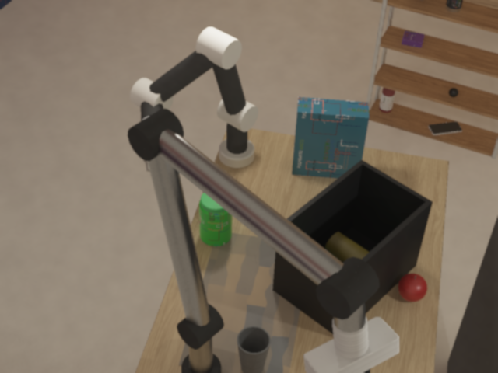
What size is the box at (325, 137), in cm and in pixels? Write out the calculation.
Physical span ≈ 17.9 cm
Opposite edges: (295, 135), (365, 141)
Span in pixels = √((365 − 295)² + (141 − 135)²) = 70 px
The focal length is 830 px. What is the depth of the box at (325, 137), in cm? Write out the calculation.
Distance from the camera = focal length × physical span ÷ span in pixels = 830 × 17.9 ÷ 70 = 212.2 cm
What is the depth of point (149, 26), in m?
4.39
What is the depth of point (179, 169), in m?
1.35
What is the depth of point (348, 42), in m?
4.33
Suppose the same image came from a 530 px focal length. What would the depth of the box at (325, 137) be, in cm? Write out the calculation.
Distance from the camera = focal length × physical span ÷ span in pixels = 530 × 17.9 ÷ 70 = 135.5 cm
